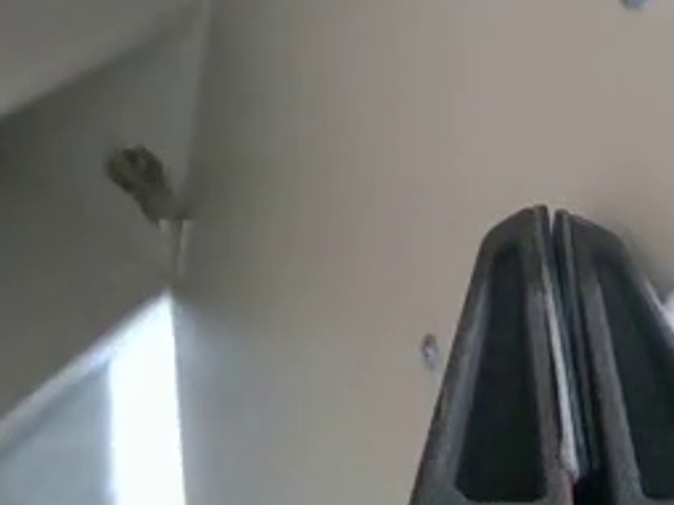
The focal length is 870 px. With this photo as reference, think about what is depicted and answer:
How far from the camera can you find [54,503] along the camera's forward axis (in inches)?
27.17

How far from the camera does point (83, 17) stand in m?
0.456

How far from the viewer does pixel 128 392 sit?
0.752 meters

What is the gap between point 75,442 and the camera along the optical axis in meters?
0.718

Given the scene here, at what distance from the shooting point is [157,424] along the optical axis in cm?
75.0

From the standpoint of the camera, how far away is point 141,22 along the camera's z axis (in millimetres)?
465
